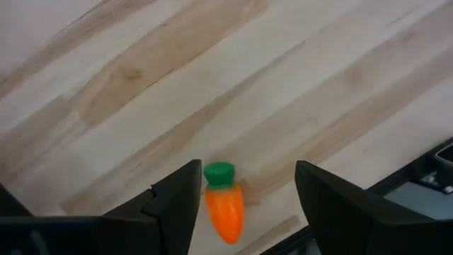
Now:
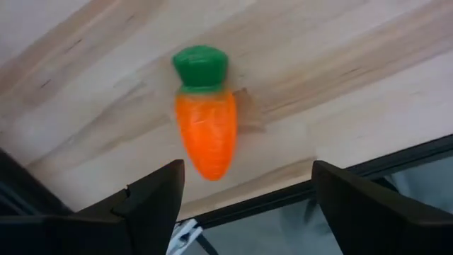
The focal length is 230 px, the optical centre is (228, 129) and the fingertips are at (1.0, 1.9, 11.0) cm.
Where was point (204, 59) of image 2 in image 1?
[223, 171]
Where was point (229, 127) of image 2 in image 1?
[239, 206]
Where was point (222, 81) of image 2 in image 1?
[233, 180]
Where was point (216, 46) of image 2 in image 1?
[227, 160]
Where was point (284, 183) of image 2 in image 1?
[279, 238]
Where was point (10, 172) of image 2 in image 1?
out of view
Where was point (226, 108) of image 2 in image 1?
[236, 194]
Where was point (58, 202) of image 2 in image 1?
out of view
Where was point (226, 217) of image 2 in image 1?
out of view
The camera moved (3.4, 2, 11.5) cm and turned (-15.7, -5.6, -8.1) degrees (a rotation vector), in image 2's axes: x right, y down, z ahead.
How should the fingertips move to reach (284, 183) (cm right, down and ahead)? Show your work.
Same point in image 1: (279, 238)
Lens distortion: small
With the camera's turn undone = (279, 238) rotated by (15.7, 5.6, 8.1) degrees = (287, 177)
Parallax in y = 177 − 183 = -6 px, too small to triangulate
Estimated depth ≈ 25.7 cm
Right of the camera = (x − centre x) × depth ÷ focal length = (284 − 228) × 25.7 ÷ 230 = 6.3 cm
Down from the camera = (y − centre y) × depth ÷ focal length = (183 − 129) × 25.7 ÷ 230 = 6.0 cm
Offset = (right, down, depth) − fingertips = (6.3, 6.0, 25.7) − (1.0, 1.9, 11.0) = (5.3, 4.1, 14.7) cm
If I closed now, would that point be between the fingertips? no
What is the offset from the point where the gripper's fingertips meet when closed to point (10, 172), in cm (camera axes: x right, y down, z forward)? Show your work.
Same point in image 1: out of view, so can't triangulate
Estimated depth ≈ 21.8 cm
Right of the camera ≈ -21.0 cm
Down from the camera ≈ 4.1 cm
Offset = (right, down, depth) − fingertips = (-21.0, 4.1, 21.8) − (1.0, 1.9, 11.0) = (-22.0, 2.2, 10.8) cm
If I closed now, would that point be between the fingertips? no
